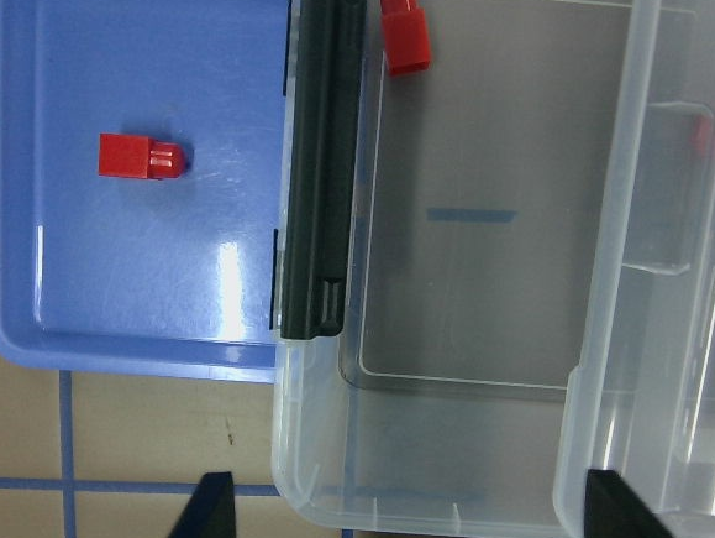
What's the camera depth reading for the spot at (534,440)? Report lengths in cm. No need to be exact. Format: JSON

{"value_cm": 47}

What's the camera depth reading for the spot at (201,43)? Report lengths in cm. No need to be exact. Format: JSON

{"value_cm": 44}

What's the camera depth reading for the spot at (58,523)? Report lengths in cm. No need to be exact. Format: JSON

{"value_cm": 49}

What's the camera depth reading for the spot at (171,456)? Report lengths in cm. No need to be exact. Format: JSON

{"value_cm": 48}

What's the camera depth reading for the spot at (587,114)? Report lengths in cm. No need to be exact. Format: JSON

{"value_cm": 44}

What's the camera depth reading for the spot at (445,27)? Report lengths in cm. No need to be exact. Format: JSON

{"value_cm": 44}

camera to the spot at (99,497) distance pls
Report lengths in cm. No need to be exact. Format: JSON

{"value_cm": 49}

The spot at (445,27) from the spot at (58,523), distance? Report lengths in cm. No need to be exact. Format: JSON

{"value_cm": 52}

